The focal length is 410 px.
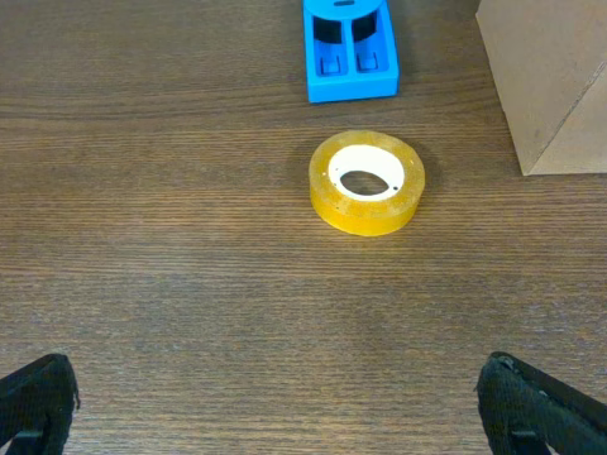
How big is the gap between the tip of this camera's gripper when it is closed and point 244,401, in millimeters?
92

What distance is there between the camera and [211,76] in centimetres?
27.2

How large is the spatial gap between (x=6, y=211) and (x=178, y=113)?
117mm

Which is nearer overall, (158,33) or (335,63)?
(335,63)

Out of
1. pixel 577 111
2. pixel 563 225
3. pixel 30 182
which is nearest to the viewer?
pixel 577 111

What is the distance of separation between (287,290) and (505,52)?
0.183m

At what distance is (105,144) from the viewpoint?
249mm

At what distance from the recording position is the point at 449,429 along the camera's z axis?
0.167m

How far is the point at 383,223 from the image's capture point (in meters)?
0.201

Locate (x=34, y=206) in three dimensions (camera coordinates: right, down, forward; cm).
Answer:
(-15.7, -1.2, 23.0)

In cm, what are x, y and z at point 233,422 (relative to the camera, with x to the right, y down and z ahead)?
(-3.0, 8.3, 17.1)

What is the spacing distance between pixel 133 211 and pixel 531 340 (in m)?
0.207

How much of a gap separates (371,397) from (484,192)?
0.119 metres

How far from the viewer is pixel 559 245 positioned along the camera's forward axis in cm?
20.2

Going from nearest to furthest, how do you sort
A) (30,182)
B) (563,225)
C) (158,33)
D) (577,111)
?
(577,111), (563,225), (30,182), (158,33)

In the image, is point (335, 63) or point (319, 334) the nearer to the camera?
point (319, 334)

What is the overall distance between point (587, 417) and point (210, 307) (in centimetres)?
15.8

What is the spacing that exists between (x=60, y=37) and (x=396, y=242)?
0.297 meters

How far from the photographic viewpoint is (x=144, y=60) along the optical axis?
0.934 ft

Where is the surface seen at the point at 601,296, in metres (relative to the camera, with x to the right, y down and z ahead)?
(0.133, 0.031, 0.189)

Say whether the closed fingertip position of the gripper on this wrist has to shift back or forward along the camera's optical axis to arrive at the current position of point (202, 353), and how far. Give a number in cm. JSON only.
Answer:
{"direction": "forward", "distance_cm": 9.1}

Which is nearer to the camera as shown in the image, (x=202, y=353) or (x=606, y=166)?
(x=202, y=353)

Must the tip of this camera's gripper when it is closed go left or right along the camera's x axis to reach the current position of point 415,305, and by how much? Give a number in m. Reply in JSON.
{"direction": "right", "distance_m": 0.057}

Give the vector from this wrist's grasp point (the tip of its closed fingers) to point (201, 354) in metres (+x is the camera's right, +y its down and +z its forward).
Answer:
(-0.041, 0.024, 0.090)

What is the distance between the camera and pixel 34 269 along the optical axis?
8.29 inches

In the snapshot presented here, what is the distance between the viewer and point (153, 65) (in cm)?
28.2

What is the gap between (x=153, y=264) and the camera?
8.20 inches
